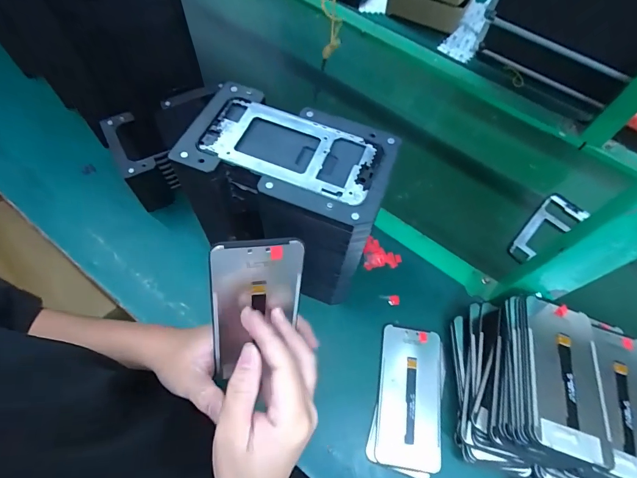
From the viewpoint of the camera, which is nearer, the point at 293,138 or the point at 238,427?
the point at 238,427

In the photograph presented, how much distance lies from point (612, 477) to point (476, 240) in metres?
0.31

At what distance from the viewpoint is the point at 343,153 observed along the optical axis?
1.086 ft

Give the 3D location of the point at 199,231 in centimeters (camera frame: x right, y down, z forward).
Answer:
(-18.3, -1.1, 54.2)

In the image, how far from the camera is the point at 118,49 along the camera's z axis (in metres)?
0.45

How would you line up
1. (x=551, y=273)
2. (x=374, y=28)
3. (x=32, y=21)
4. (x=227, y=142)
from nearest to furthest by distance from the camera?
(x=227, y=142)
(x=551, y=273)
(x=32, y=21)
(x=374, y=28)

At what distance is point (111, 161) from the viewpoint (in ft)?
1.87

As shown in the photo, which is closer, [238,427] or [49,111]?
[238,427]

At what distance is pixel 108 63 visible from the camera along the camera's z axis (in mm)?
462

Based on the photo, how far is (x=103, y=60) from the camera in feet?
1.51

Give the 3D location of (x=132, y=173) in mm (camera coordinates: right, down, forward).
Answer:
(-243, -86, 463)

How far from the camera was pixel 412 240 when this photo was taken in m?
0.53

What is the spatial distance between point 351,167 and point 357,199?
1.34 inches

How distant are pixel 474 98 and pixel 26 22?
2.386 feet

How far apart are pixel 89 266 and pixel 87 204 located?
0.10 meters

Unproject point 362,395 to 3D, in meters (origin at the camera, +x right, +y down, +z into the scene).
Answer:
(0.053, 0.191, 0.432)

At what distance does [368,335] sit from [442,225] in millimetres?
216

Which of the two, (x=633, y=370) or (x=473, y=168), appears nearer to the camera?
(x=633, y=370)

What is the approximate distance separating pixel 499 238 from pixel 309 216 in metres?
0.38

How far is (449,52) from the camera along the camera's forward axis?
76.0cm

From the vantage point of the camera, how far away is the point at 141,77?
1.615 ft

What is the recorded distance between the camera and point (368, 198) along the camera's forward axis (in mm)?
304

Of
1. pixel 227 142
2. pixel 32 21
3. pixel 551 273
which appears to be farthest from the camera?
pixel 32 21
